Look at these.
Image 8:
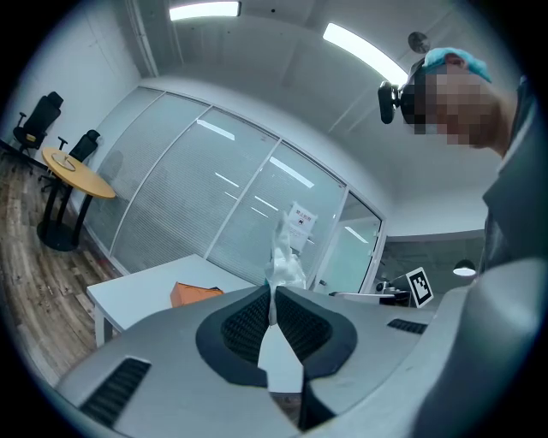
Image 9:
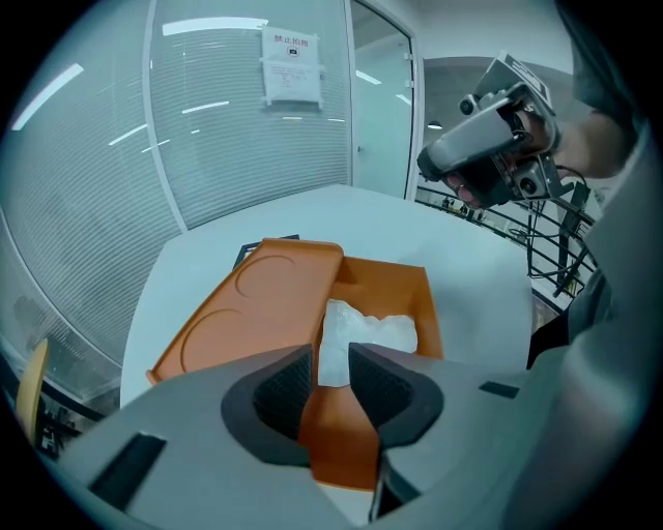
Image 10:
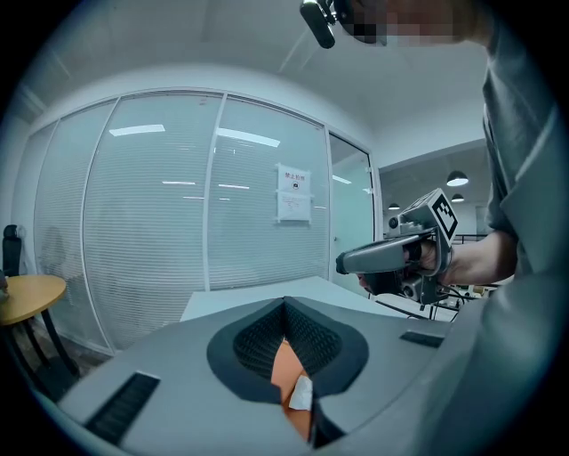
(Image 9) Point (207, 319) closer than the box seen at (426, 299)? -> yes
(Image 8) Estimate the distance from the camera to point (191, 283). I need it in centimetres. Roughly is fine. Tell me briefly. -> The picture puts point (191, 283) at a depth of 61 centimetres.
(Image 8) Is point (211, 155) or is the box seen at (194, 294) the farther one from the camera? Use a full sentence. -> Comparing the box seen at (194, 294) and point (211, 155), the more distant object is point (211, 155).
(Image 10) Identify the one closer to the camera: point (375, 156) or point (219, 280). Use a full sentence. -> In the comparison between point (375, 156) and point (219, 280), the closer to the camera is point (219, 280).
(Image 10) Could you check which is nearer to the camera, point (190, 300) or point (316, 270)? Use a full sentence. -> Of point (190, 300) and point (316, 270), the one in front from the camera's view is point (190, 300).
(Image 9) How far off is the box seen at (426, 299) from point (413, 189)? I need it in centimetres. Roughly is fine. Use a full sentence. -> Measured point to point, point (413, 189) and the box seen at (426, 299) are 196 centimetres apart.
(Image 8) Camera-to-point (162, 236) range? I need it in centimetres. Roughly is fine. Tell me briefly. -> The depth of point (162, 236) is 107 centimetres.
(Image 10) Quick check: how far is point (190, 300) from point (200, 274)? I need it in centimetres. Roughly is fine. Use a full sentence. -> The real-world distance between point (190, 300) and point (200, 274) is approximately 19 centimetres.
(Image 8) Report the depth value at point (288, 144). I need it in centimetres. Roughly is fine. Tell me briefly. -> The camera depth at point (288, 144) is 149 centimetres.
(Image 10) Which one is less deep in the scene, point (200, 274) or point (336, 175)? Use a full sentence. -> In the depth comparison of point (200, 274) and point (336, 175), the closer one is point (200, 274).
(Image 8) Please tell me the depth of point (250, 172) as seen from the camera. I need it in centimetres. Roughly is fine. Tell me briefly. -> The camera's distance to point (250, 172) comes out to 135 centimetres.
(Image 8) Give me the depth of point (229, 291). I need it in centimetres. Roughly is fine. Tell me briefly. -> Measured from the camera, point (229, 291) is 78 centimetres away.
